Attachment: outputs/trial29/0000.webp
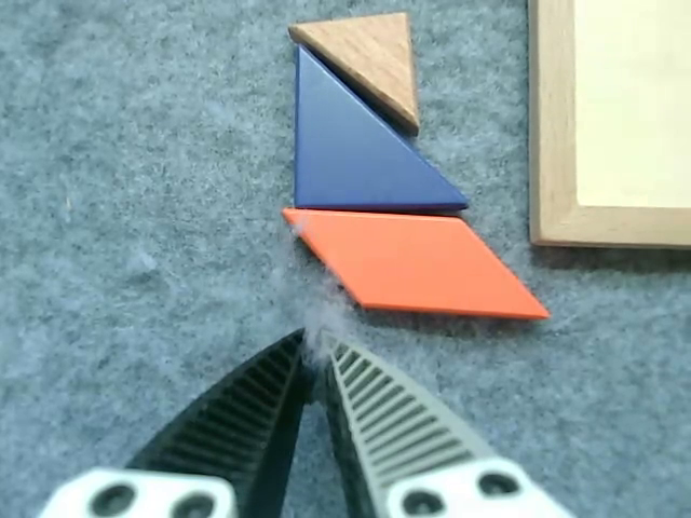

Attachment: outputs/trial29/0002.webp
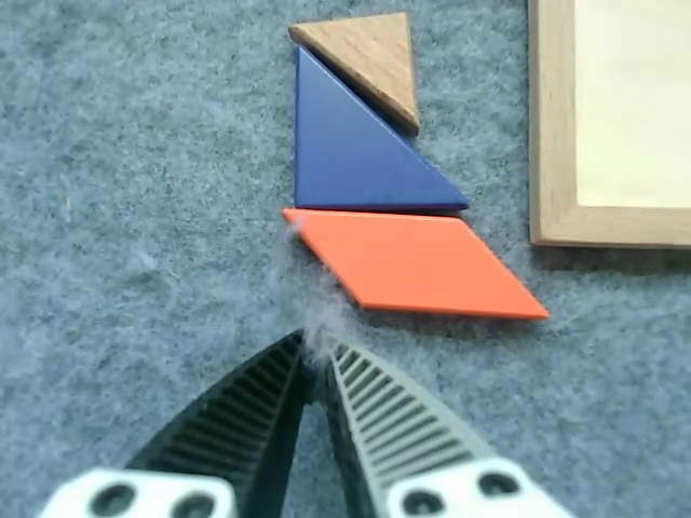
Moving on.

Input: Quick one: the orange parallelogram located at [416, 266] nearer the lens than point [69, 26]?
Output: yes
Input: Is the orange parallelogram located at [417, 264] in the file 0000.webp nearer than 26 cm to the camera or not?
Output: yes
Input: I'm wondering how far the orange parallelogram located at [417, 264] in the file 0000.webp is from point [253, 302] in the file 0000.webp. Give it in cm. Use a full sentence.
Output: The distance of point [253, 302] in the file 0000.webp from the orange parallelogram located at [417, 264] in the file 0000.webp is about 5 cm.
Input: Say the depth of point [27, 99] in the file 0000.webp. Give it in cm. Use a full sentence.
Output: The distance between the lens and point [27, 99] in the file 0000.webp is 15 cm.
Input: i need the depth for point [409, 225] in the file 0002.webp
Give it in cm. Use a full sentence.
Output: Along the camera's viewing axis, point [409, 225] in the file 0002.webp is 13 cm out.
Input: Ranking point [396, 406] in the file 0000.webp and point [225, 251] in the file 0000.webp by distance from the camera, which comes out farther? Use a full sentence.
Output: Seen from the camera, of point [396, 406] in the file 0000.webp and point [225, 251] in the file 0000.webp the further one is point [225, 251] in the file 0000.webp.
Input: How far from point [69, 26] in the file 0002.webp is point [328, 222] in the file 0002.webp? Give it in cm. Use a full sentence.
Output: Point [328, 222] in the file 0002.webp and point [69, 26] in the file 0002.webp are 10 cm apart.
